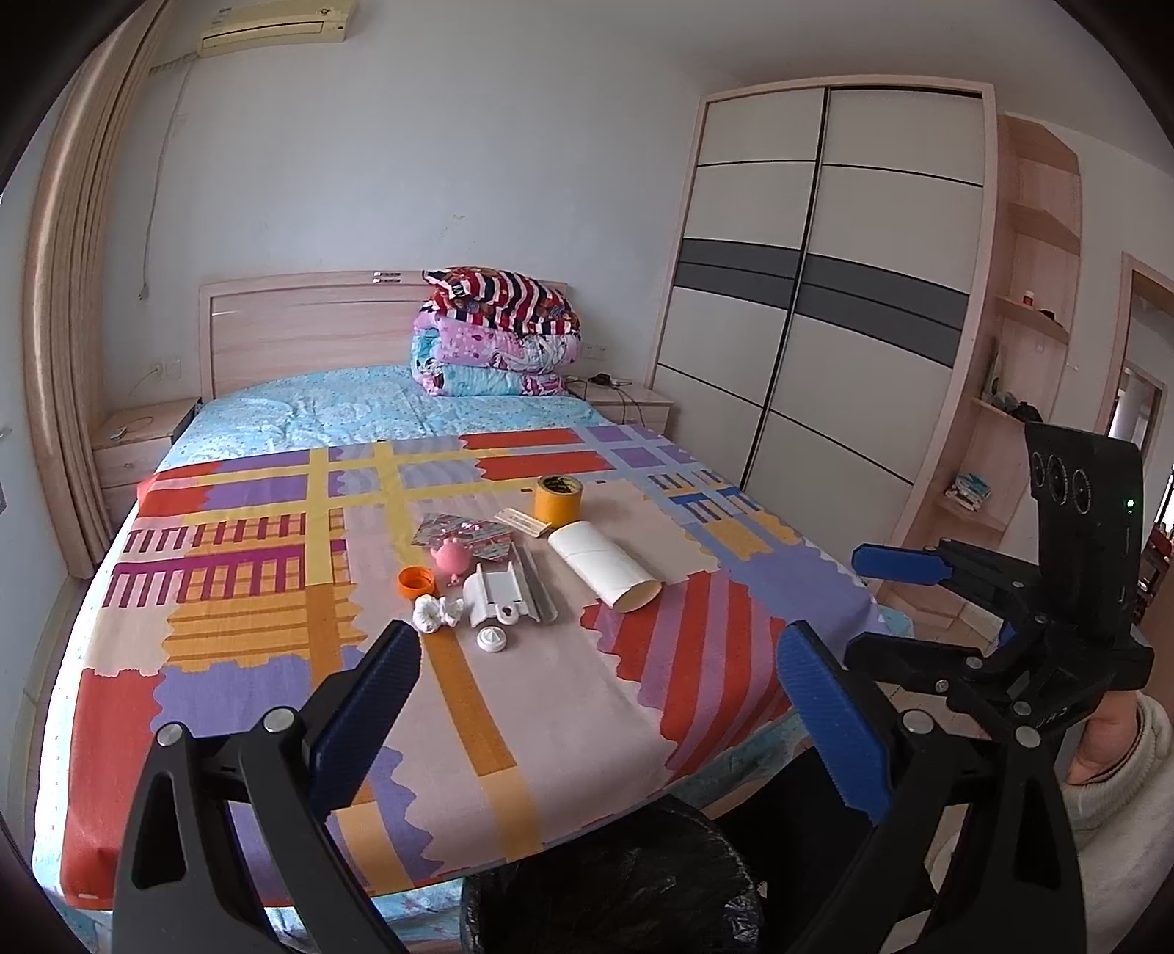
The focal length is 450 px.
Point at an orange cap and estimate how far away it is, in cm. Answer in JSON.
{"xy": [417, 582], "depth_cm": 35.0}
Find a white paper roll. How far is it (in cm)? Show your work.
Position in the image: (606, 566)
Edge pixels: (559, 528), (646, 604)
Size in pixels = √((646 − 559)² + (604 − 528)²) = 116 px
Actual size ≈ 10.6 cm
Depth = focal length × actual size / size in pixels = 450 × 10.6 / 116 = 41.1 cm
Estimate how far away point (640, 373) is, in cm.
260.4
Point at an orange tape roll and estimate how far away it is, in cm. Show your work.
Position in the image: (558, 500)
Edge pixels: (533, 498), (580, 503)
Size in pixels = √((580 − 533)² + (503 − 498)²) = 47 px
Actual size ≈ 4.9 cm
Depth = focal length × actual size / size in pixels = 450 × 4.9 / 47 = 46.9 cm
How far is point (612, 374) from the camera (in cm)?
250.5
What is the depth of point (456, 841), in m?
0.192
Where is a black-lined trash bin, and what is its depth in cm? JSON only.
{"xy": [610, 889], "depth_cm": 34.1}
